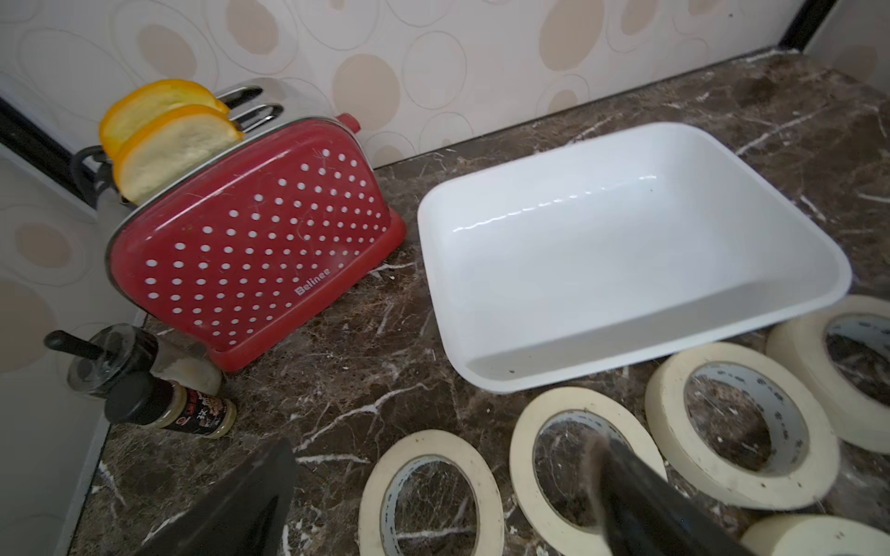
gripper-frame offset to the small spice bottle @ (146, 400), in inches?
9.8 in to the left, 4.6 in down, 5.0 in forward.
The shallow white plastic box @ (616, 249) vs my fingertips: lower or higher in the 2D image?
Higher.
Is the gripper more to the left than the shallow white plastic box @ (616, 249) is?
Yes.
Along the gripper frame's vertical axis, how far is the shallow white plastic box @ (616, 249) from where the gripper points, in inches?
2.1 in down.
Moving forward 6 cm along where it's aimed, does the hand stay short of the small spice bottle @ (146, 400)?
Yes.
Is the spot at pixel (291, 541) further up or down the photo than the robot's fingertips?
Down.
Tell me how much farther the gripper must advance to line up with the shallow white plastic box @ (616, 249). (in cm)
28.8 cm.
